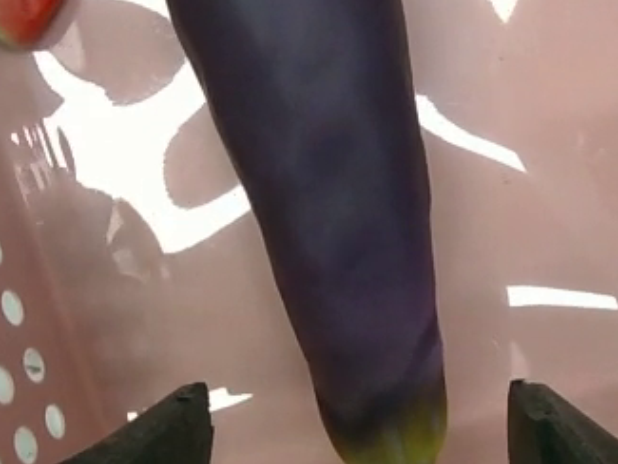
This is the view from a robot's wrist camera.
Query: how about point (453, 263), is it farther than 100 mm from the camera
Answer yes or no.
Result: Yes.
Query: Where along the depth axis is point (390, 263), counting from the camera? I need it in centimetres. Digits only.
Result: 16.3
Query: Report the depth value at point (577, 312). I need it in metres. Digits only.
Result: 0.200
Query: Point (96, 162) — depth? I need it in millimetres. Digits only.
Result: 203
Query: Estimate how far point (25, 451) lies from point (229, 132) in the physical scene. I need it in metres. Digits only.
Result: 0.084
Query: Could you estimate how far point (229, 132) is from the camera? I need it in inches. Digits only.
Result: 6.5
